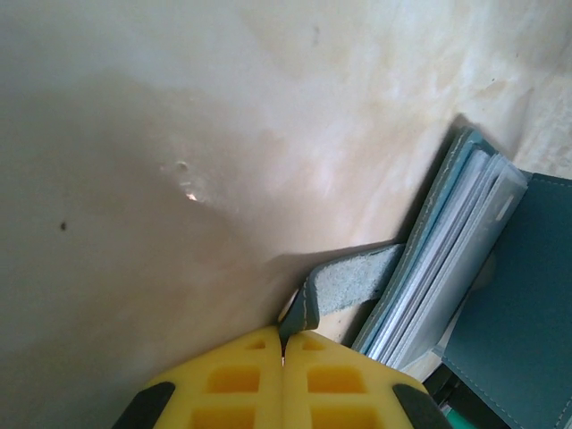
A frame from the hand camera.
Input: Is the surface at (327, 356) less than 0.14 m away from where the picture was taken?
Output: Yes.
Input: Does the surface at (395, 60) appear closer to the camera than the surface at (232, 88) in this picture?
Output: No.
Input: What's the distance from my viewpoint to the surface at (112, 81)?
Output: 0.041 m from the camera.
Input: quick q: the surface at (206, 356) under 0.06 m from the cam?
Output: No.
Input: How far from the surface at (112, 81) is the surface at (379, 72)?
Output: It comes to 0.053 m.
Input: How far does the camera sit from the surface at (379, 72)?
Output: 0.073 m.
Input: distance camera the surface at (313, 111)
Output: About 0.066 m from the camera.
